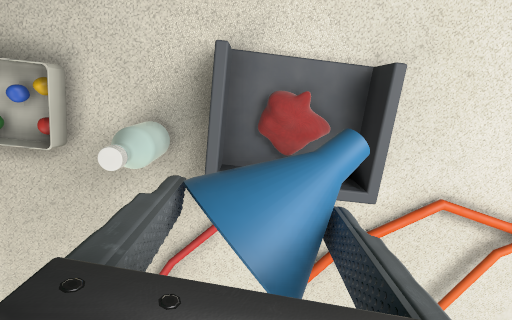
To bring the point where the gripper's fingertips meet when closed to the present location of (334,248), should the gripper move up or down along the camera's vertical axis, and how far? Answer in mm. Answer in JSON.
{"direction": "down", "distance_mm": 20}

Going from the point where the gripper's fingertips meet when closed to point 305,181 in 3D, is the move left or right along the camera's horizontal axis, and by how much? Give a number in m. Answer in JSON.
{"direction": "right", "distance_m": 0.027}

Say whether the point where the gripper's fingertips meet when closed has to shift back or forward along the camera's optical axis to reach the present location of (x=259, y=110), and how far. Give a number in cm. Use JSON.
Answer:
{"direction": "forward", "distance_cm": 32.2}

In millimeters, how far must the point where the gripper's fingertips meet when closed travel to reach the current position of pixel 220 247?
422

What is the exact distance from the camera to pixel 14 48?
0.484 metres

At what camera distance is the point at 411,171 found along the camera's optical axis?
0.542 meters

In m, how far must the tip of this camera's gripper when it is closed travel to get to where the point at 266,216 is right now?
0.045

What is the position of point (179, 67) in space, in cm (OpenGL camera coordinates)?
(-13.1, 15.9, -49.4)

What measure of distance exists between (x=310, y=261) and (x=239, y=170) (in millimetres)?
62

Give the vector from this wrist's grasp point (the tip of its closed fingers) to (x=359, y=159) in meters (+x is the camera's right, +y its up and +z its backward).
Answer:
(0.065, 0.031, 0.000)

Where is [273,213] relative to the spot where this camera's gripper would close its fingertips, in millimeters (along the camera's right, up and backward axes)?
(8, 5, 42)

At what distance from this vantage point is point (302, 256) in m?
0.144

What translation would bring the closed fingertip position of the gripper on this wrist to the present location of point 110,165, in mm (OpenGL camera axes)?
(-186, 24, -185)

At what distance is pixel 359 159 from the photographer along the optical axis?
0.184 metres

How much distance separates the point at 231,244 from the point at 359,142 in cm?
10.7

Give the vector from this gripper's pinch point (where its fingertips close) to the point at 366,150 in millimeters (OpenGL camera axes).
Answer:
(70, 37, -2)

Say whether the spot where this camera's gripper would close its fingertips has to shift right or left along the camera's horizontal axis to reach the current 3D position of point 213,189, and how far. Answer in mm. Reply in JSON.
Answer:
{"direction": "left", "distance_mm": 22}

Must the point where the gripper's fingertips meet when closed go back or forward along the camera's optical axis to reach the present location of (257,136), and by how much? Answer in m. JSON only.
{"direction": "forward", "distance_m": 0.332}

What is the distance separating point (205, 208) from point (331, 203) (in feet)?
0.249

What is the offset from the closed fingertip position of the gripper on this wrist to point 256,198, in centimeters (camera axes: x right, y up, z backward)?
(0.0, 1.2, 4.0)
